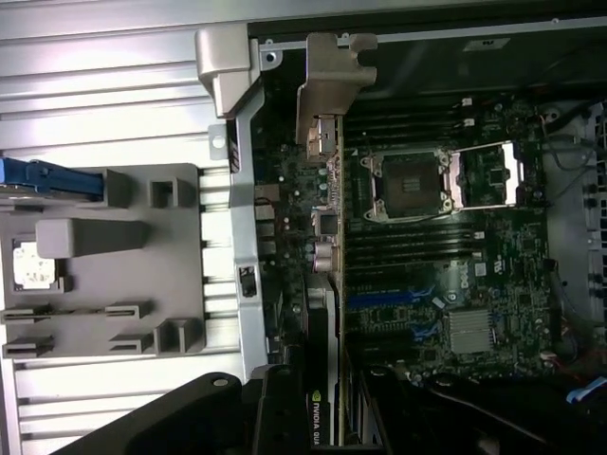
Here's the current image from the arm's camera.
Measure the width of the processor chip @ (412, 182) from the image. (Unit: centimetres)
That'd be about 5.9 cm.
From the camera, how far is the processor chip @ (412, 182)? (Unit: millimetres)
Depth: 389 mm.
